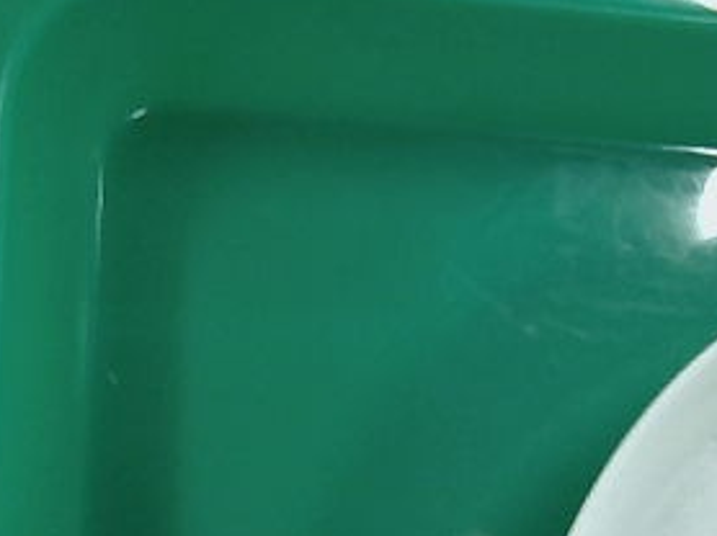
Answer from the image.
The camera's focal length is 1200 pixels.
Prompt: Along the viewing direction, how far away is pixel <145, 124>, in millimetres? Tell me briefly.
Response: Pixel <145, 124> sits 207 mm from the camera.

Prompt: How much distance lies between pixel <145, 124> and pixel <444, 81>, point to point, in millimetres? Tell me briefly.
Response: The Euclidean distance from pixel <145, 124> to pixel <444, 81> measures 51 mm.

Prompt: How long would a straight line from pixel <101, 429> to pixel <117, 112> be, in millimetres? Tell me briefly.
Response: The actual distance between pixel <101, 429> and pixel <117, 112> is close to 52 mm.

